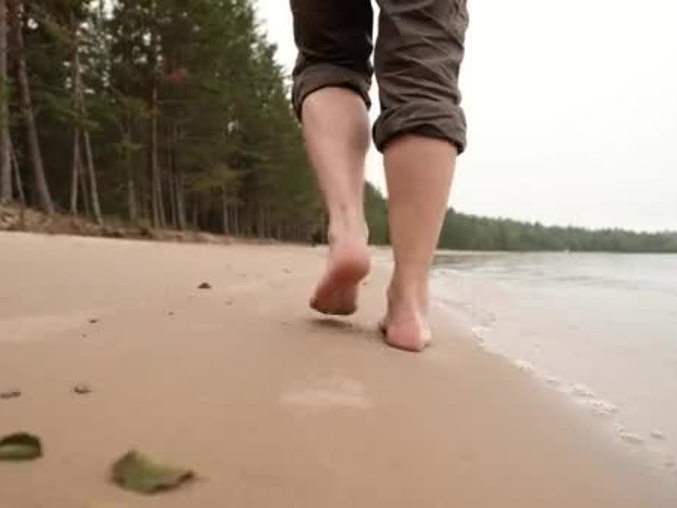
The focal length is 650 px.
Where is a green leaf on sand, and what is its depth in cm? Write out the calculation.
Location: (147, 474)
Edge pixels: (112, 470), (193, 477)
Size in pixels = √((193 - 112)² + (477 - 470)²) = 81 px
Actual size ≈ 6.0 cm
Depth = focal length · actual size / size in pixels = 650 · 6.0 / 81 = 48.1 cm
